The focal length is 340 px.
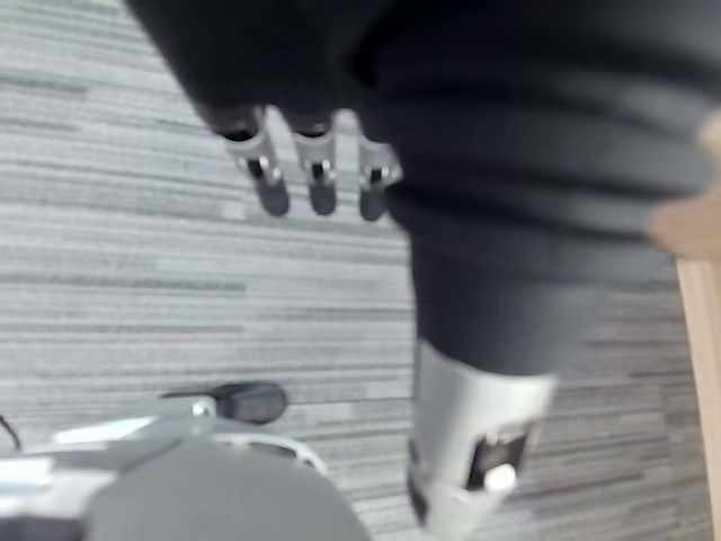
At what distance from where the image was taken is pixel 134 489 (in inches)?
3.44

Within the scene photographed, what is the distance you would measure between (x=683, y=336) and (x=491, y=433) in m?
1.11

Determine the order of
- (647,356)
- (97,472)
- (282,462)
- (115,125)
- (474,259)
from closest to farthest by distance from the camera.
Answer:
(474,259)
(97,472)
(282,462)
(115,125)
(647,356)

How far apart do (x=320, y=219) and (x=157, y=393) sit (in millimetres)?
400

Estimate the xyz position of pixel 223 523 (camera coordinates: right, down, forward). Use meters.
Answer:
(-0.036, 0.061, 0.084)

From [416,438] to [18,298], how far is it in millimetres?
703

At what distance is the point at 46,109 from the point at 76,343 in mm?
401

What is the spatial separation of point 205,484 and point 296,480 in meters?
0.03

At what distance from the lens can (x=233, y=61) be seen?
0.07 m

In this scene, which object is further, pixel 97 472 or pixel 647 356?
pixel 647 356

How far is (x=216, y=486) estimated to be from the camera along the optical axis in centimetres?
9.6

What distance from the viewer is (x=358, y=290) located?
2.119 feet

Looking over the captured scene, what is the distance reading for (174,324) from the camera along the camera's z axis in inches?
22.12

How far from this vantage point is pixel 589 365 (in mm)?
769

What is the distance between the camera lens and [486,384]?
0.214 feet

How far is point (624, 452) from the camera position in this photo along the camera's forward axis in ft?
2.48

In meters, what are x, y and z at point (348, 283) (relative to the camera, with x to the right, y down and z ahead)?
(-0.041, 0.013, 0.643)

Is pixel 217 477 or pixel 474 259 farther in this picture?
pixel 217 477

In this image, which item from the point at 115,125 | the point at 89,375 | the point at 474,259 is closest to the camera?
the point at 474,259

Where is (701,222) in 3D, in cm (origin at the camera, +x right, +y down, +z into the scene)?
(70.1, -11.2, 72.0)

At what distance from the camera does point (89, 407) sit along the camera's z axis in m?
0.52

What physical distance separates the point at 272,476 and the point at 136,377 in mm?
554
